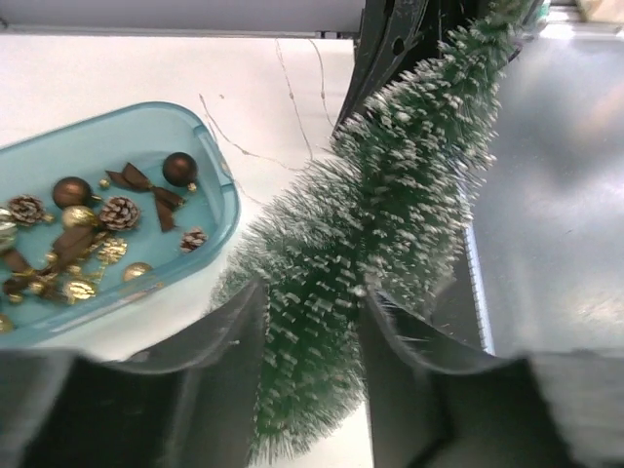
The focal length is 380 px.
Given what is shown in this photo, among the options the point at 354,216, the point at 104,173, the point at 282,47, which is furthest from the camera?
the point at 282,47

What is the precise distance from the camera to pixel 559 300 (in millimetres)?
471

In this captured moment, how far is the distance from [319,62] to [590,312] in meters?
0.555

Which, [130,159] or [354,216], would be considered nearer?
[354,216]

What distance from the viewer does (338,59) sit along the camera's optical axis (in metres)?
0.669

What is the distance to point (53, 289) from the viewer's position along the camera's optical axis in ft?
1.478

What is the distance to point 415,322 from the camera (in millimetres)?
95

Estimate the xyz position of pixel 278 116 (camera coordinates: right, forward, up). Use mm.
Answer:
(-59, 605, 192)

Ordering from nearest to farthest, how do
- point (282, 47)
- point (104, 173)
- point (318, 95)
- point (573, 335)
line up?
point (573, 335)
point (104, 173)
point (318, 95)
point (282, 47)

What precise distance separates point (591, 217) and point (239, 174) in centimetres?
50.0

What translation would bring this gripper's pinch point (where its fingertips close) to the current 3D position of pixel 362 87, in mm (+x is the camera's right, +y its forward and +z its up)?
(32, 94, 114)

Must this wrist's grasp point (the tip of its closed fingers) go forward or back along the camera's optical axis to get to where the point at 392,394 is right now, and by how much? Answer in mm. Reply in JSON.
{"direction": "back", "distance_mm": 70}

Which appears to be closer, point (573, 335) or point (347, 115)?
point (347, 115)

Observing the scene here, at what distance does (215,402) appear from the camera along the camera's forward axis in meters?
0.071

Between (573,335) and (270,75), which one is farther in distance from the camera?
(270,75)

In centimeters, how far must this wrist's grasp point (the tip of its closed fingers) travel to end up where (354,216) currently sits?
3.2

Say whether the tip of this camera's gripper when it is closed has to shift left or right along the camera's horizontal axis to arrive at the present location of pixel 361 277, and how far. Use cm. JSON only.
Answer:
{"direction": "right", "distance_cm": 2.0}

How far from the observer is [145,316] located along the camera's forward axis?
0.457 meters

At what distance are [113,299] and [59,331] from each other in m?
0.106

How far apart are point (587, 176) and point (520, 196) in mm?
116

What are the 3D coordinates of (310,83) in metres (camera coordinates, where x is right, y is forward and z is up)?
(-0.008, 0.641, 0.259)

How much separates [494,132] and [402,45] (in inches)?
17.14

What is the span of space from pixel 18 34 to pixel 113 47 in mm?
185

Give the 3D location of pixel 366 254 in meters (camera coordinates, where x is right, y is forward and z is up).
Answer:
(0.021, 0.155, -0.007)

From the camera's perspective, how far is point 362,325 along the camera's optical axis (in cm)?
12.5

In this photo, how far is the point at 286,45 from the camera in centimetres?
68.4

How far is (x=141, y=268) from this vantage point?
45.1 cm
